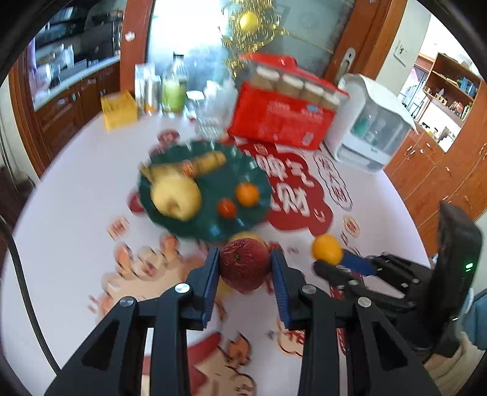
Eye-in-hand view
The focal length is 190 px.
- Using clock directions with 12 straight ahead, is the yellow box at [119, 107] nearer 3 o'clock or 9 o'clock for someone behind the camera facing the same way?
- 9 o'clock.
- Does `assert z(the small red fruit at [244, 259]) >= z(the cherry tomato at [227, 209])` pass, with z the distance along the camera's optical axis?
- No.
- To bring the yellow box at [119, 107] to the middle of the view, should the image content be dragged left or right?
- Right.
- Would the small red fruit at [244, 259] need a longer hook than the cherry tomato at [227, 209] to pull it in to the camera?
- No.
